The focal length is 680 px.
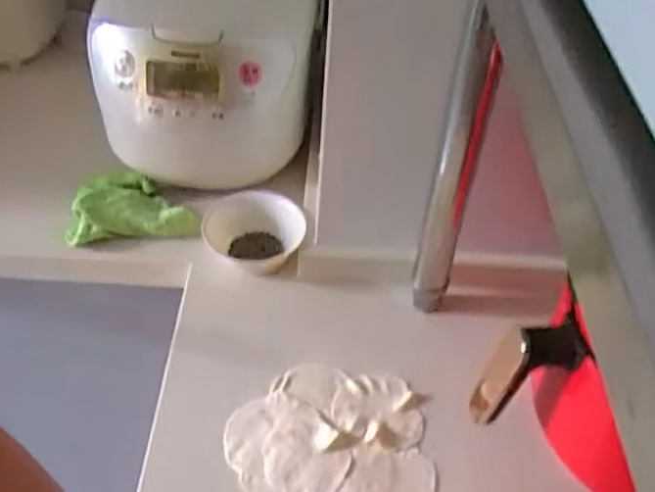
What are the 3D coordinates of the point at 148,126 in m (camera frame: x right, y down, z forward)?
(-0.204, -0.135, 0.779)

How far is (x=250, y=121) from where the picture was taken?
2.530 ft

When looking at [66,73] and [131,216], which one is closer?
[131,216]

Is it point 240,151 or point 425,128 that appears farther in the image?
point 240,151

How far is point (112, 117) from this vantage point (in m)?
0.793

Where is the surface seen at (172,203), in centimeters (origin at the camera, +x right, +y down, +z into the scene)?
(-18.3, -5.0, 81.0)

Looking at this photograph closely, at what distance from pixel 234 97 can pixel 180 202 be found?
14.5 cm

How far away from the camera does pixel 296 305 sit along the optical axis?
74.9 centimetres

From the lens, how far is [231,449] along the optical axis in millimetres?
609

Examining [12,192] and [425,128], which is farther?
[12,192]

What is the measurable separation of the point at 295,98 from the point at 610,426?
0.453m

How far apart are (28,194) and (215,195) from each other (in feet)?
0.944

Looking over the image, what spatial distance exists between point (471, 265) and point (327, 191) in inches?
7.50

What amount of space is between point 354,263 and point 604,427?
0.294 meters

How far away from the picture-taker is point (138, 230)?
794 mm

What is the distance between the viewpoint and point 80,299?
0.788 metres

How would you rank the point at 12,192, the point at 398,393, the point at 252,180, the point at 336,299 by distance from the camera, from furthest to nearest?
the point at 12,192 > the point at 252,180 > the point at 336,299 > the point at 398,393

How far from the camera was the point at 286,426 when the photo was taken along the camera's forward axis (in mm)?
625

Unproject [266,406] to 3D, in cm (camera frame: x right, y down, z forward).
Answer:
(-5.7, 15.1, 64.7)

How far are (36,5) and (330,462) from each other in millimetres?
782

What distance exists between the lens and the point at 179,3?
1126mm

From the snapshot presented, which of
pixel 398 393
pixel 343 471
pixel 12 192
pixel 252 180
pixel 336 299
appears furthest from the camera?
pixel 12 192

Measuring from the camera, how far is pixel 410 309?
2.416ft
